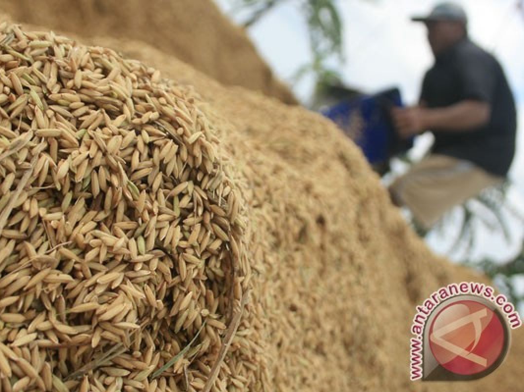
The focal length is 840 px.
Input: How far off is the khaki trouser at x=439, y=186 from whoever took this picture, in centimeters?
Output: 343.6 cm.
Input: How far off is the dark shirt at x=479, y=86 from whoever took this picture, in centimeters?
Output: 304.0 cm.
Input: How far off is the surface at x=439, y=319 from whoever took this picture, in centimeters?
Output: 174.4 cm.
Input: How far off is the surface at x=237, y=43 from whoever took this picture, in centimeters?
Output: 377.7 cm.
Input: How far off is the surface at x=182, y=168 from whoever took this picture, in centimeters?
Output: 171.9 cm.
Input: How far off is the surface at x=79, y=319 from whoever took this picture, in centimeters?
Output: 165.2 cm.
